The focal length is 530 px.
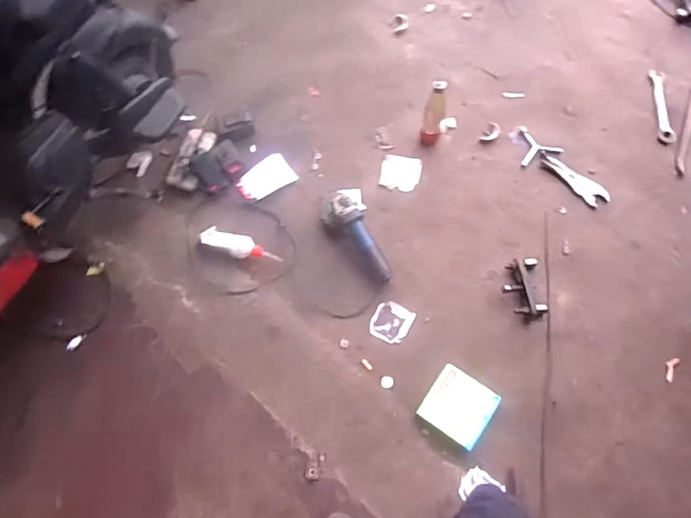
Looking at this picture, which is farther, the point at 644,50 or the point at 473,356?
the point at 644,50

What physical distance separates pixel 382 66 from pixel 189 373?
1.084 m

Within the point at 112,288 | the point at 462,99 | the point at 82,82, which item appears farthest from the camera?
the point at 462,99

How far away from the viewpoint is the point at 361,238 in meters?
1.458

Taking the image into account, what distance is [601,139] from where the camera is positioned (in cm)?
156.9

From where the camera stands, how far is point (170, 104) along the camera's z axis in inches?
55.98

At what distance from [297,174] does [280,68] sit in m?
0.342

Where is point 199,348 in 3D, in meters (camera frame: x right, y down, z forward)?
(-0.384, 0.235, 1.409)

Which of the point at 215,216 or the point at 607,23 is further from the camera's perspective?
the point at 607,23

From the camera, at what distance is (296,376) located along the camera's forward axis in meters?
1.365

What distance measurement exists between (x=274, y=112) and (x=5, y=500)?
1.293 m

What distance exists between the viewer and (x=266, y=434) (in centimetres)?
133.2

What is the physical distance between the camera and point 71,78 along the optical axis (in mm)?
1260

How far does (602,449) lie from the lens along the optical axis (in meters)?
1.303

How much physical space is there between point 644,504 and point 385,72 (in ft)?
4.512

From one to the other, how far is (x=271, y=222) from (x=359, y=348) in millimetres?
455

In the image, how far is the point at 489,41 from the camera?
1.742 metres

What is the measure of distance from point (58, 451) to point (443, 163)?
1.345 meters

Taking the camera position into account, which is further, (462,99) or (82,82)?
(462,99)

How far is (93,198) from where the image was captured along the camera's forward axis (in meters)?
1.430

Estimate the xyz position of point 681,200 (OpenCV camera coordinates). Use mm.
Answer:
(960, -168, 1526)

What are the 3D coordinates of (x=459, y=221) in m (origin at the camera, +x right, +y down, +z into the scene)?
(0.330, -0.109, 1.550)

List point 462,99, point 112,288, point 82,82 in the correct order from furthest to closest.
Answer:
point 462,99 > point 112,288 > point 82,82
